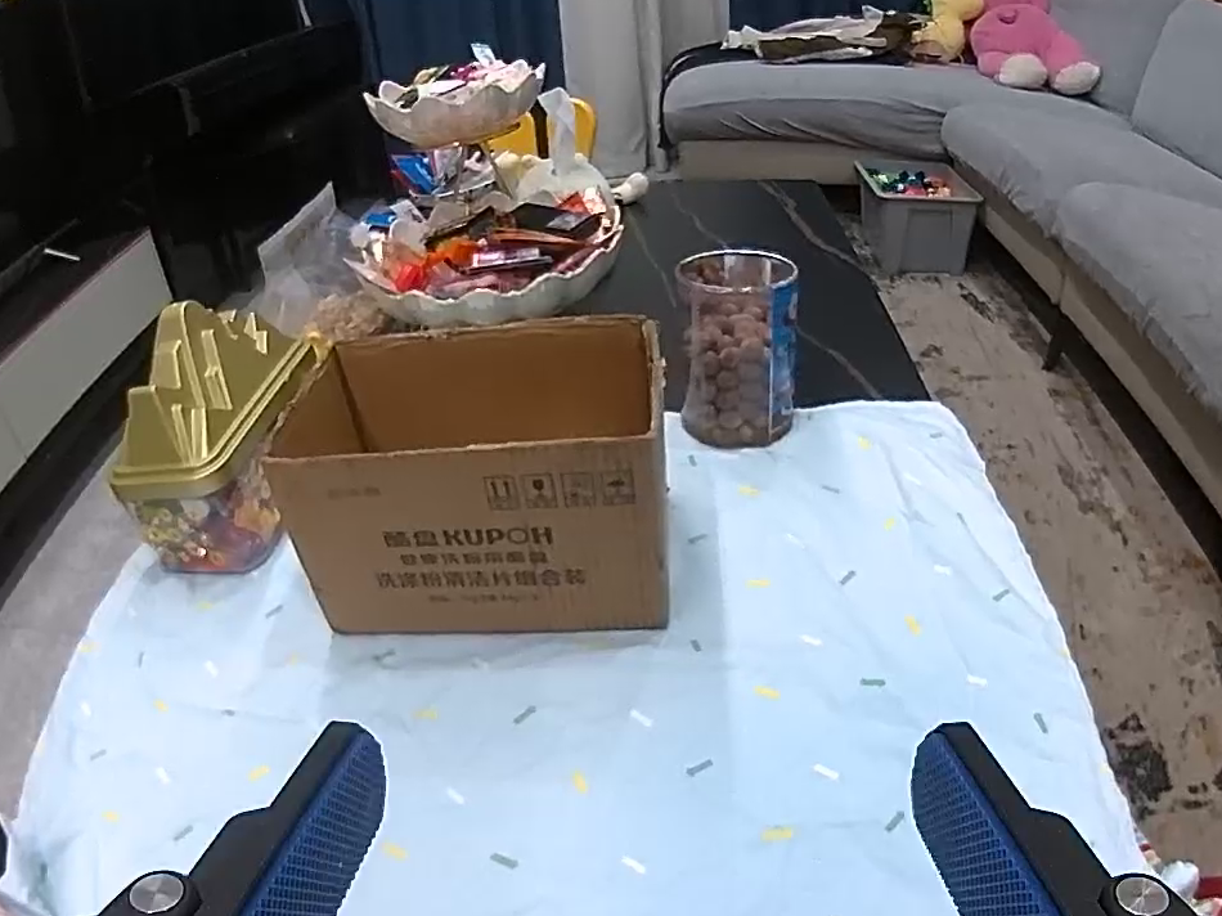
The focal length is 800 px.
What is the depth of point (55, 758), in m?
0.432
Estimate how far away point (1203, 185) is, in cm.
129.6
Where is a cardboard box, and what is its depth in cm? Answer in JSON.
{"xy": [454, 479], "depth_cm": 42.6}
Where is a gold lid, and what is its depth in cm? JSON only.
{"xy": [225, 375], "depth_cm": 55.8}
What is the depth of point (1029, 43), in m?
1.902
